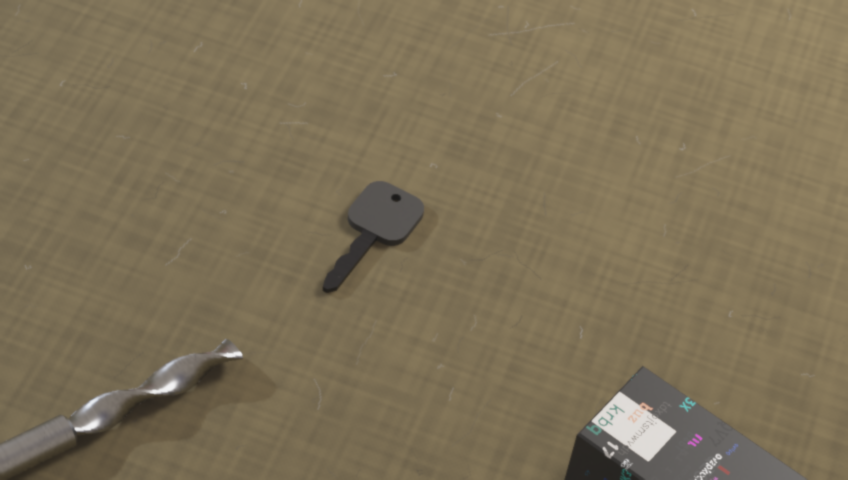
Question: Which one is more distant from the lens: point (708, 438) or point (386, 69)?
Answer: Point (386, 69)

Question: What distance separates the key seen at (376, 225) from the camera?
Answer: About 770 millimetres

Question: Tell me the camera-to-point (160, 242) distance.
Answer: About 760 millimetres

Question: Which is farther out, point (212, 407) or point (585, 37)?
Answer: Point (585, 37)

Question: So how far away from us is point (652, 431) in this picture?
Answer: About 674 millimetres

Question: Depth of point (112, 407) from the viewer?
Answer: About 701 millimetres

